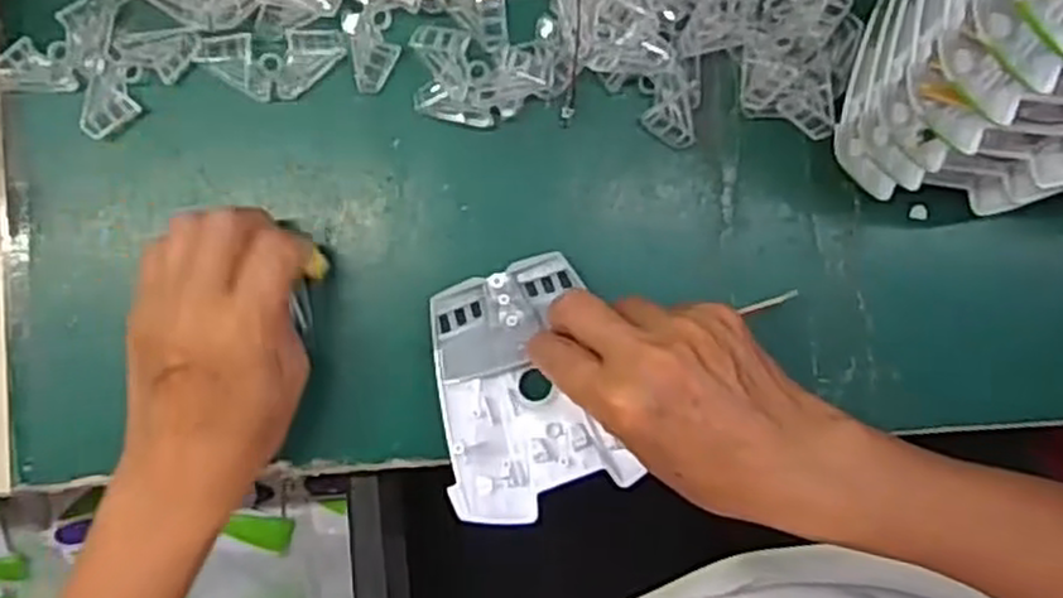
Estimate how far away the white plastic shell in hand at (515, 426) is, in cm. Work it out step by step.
Edge pixels: (456, 284), (534, 523)
Physical span ≈ 11.5 cm
Span in the image = √((534 - 456)² + (523 - 284)²) = 251 px
Focal length ≈ 910 px
Distance from the camera = focal length · physical span / span in the image = 910 · 11.5 / 251 = 41.7 cm
